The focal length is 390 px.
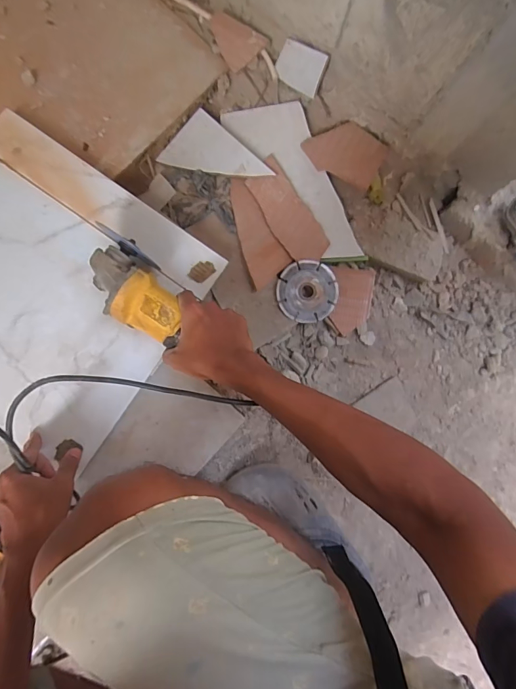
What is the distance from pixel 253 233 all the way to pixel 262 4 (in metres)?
0.348

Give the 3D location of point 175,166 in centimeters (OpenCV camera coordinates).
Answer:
(-14.0, -30.1, 66.6)

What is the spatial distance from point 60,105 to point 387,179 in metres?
0.532

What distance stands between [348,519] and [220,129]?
0.678m

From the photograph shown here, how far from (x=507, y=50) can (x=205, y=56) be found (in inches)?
17.60

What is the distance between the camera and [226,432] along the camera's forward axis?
23.78 inches

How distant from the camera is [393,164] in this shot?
0.625 meters

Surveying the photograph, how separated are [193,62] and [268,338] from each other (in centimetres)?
46.8

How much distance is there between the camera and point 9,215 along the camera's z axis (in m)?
0.584

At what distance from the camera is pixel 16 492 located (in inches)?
17.77

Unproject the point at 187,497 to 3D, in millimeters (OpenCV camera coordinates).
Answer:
(-50, 108, 279)

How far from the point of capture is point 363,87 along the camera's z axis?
0.587 meters

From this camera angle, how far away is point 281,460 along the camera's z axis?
0.642 metres

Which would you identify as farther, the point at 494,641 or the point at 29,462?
the point at 29,462

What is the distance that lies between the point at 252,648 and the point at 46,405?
1.498 ft

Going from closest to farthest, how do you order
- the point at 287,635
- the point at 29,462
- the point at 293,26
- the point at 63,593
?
the point at 63,593, the point at 287,635, the point at 29,462, the point at 293,26

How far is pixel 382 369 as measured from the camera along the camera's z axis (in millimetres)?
650

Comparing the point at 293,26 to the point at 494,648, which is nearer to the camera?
the point at 494,648

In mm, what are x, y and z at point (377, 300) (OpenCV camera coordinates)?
(198, -73, 654)

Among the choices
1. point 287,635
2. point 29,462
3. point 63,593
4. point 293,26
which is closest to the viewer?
point 63,593

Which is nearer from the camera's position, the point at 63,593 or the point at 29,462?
the point at 63,593

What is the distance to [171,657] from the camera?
0.230 m

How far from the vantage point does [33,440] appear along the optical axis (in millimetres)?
555
